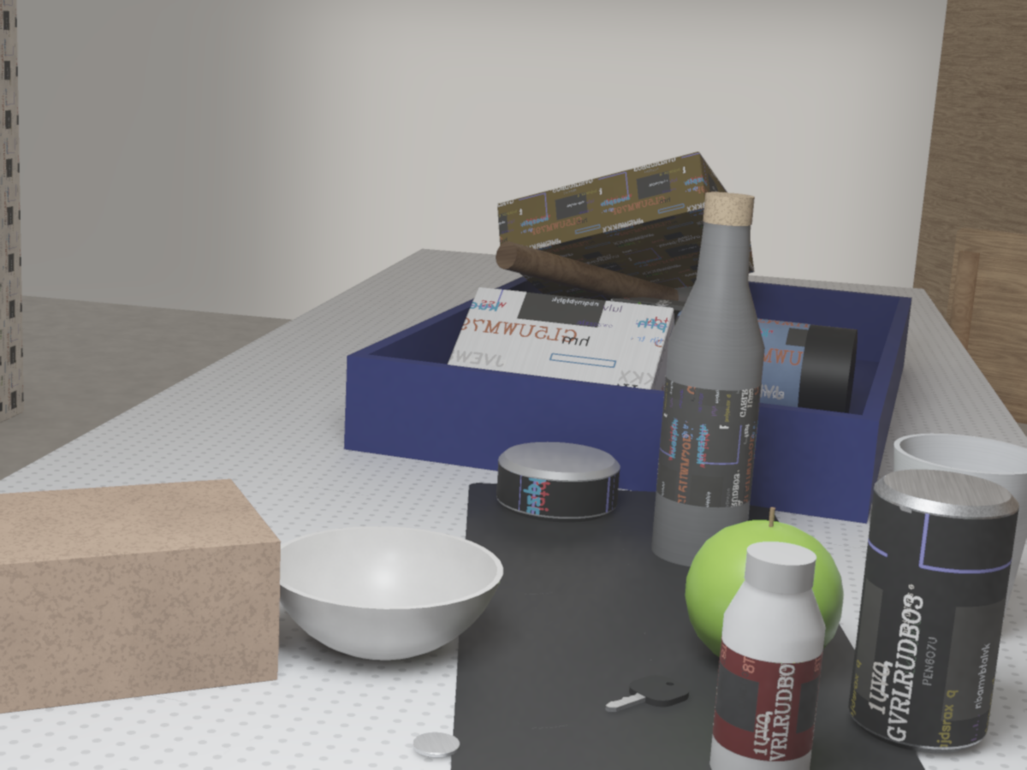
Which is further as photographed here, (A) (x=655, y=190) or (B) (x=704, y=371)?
(A) (x=655, y=190)

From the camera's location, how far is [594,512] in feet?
3.272

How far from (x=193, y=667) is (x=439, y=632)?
121 millimetres

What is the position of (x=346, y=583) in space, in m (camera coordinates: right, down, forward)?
(-0.093, 0.111, 0.818)

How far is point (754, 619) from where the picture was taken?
0.633 meters

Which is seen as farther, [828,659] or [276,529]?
[276,529]

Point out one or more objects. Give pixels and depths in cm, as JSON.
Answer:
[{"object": "coin", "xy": [436, 744], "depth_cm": 66.6}, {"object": "bottle", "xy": [769, 664], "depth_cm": 63.1}]

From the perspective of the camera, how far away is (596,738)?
26.98 inches

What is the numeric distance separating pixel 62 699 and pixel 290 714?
10.6 centimetres

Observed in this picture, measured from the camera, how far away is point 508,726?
0.692m

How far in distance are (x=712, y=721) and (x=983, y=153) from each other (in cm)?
490.8

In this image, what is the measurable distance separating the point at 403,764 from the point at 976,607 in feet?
0.885

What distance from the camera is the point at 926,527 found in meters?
0.666

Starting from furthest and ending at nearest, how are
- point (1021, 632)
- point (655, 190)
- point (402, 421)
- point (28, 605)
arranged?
point (655, 190) > point (402, 421) > point (1021, 632) > point (28, 605)

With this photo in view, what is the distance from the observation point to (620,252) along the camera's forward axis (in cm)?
139.6

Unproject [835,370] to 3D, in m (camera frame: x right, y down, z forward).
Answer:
(0.273, -0.012, 1.245)

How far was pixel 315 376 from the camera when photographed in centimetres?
138.6

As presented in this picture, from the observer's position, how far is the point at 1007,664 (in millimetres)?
804
